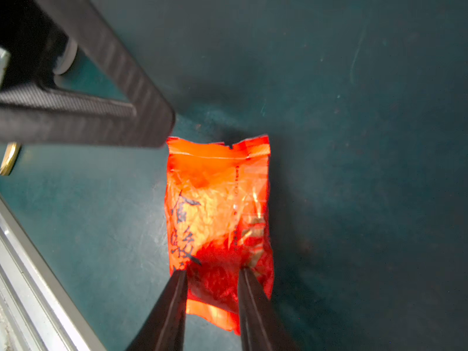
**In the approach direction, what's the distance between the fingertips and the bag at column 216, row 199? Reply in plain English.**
In the pointing direction, the distance still to close between the jaws and the bag at column 216, row 199 is 13 millimeters.

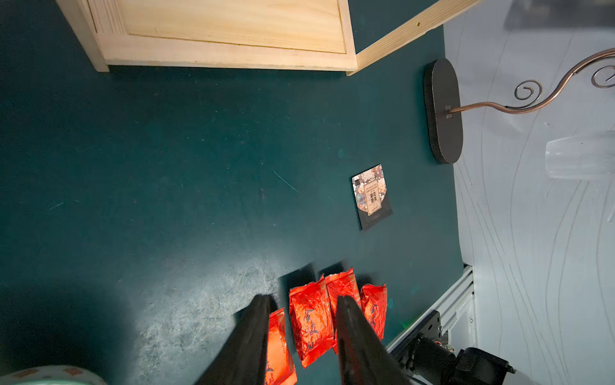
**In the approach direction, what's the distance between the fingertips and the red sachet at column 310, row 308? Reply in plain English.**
In the pointing direction, the distance still to close between the jaws and the red sachet at column 310, row 308 is 113 millimeters.

